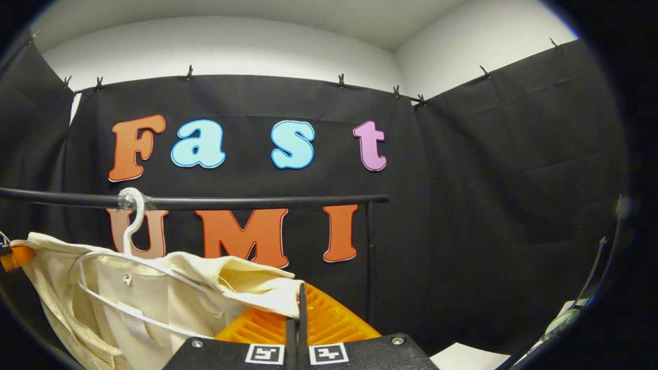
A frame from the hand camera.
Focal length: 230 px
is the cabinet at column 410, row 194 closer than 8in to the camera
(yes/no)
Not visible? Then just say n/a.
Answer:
n/a
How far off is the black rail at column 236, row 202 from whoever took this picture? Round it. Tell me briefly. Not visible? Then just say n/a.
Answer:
From the viewpoint of this photo, the black rail at column 236, row 202 is 11in away.
